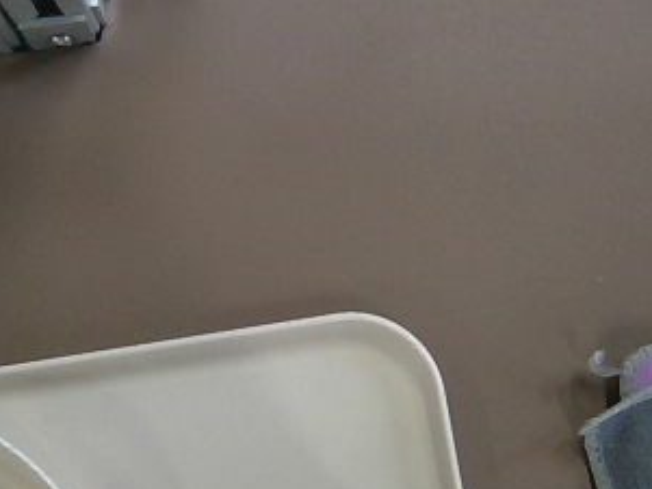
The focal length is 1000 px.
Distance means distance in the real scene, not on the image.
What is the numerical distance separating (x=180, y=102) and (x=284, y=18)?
0.054 m

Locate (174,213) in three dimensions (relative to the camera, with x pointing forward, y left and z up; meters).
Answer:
(0.390, 0.059, 0.012)

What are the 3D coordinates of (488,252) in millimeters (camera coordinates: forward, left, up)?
(392, -63, -3)

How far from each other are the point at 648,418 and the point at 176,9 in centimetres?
24.1

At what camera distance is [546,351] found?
38.7 cm

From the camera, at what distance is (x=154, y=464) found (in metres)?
0.372

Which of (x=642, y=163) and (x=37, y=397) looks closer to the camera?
(x=37, y=397)

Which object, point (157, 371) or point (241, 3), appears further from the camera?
point (241, 3)

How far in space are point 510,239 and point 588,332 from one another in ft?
0.152

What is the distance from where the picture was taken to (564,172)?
399 millimetres

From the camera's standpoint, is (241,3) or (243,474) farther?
(241,3)

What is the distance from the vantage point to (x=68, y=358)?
371 mm

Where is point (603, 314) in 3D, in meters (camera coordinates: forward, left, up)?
(0.390, -0.106, -0.027)

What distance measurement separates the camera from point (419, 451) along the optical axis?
377mm

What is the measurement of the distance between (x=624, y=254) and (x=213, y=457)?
0.177 metres

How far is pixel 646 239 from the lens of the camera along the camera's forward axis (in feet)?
1.297

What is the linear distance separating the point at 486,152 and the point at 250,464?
5.98 inches

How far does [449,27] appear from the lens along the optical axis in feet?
1.333

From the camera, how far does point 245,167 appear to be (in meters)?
0.394

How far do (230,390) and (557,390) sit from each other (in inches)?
4.91

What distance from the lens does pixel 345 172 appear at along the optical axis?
39.6 centimetres
